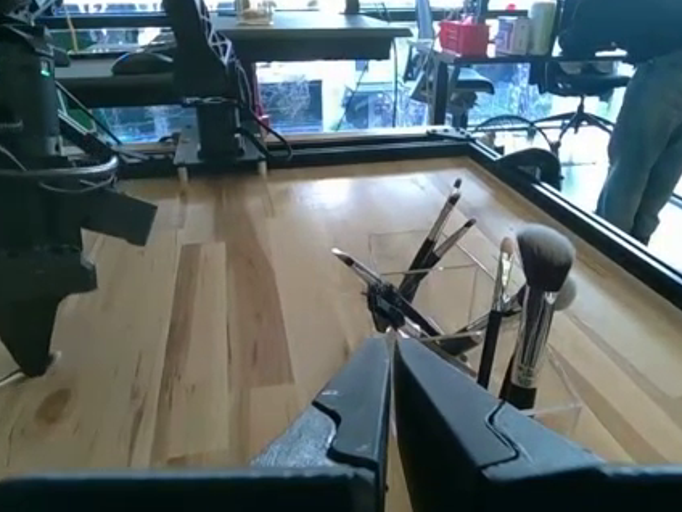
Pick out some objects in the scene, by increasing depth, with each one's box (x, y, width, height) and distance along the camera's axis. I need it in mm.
- black makeup brush: [502, 225, 74, 186]; 221 mm
- black makeup brush: [331, 248, 111, 89]; 234 mm
- black makeup brush: [436, 277, 141, 80]; 295 mm
- clear acrylic organizer: [370, 230, 212, 208]; 454 mm
- white cylindrical container: [529, 0, 29, 55]; 2339 mm
- red box: [439, 21, 50, 35]; 2391 mm

